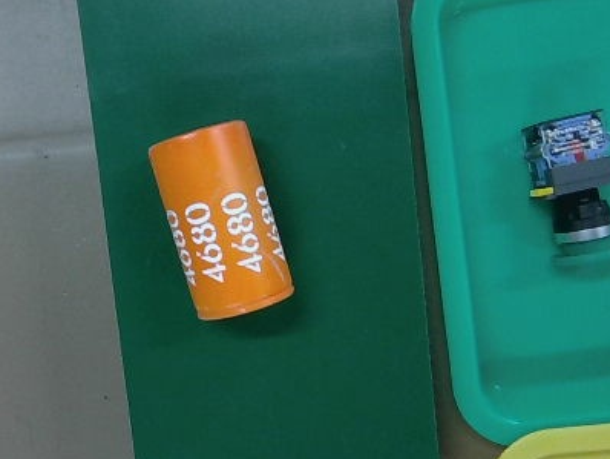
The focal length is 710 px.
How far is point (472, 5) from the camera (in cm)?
38.6
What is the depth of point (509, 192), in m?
0.40
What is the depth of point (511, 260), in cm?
40.0
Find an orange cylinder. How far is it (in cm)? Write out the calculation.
Location: (206, 168)
Endpoints: (194, 131), (249, 310)
Size in pixels = √((249 − 194)² + (310 − 131)²) = 187 px
Physical size ≈ 8.1 cm
Distance = focal length × physical size ÷ size in pixels = 710 × 8.1 ÷ 187 = 30.8 cm
